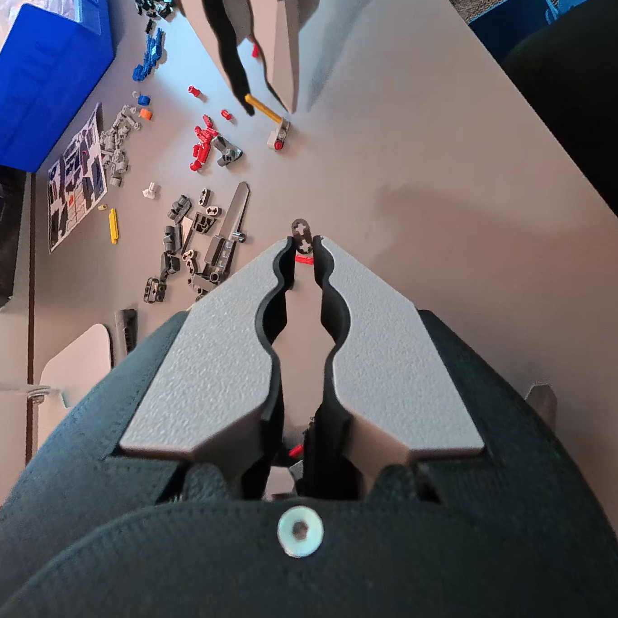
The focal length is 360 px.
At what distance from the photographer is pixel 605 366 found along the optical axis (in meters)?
0.144

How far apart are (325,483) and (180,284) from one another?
19.8cm

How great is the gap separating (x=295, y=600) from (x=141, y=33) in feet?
1.844

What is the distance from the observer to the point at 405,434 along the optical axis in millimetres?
68

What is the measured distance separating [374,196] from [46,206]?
0.548 metres

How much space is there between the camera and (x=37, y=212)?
1.800 feet

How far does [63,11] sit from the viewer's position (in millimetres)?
437

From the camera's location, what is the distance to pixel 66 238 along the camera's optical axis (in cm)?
46.7

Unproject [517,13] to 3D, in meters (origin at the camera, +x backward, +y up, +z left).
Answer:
(-0.650, 0.565, -0.397)

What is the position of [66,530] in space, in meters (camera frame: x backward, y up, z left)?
(-0.055, -0.031, 0.035)

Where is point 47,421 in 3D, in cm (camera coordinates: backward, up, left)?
(-41.7, -12.2, 29.4)

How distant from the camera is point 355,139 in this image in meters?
0.219

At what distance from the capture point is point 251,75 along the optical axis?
11.22 inches

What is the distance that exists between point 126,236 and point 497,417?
0.393 m

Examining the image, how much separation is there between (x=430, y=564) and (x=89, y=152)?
1.822 feet

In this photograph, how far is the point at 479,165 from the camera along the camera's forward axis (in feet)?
0.576

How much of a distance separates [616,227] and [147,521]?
0.182m

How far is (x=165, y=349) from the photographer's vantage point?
0.084 metres
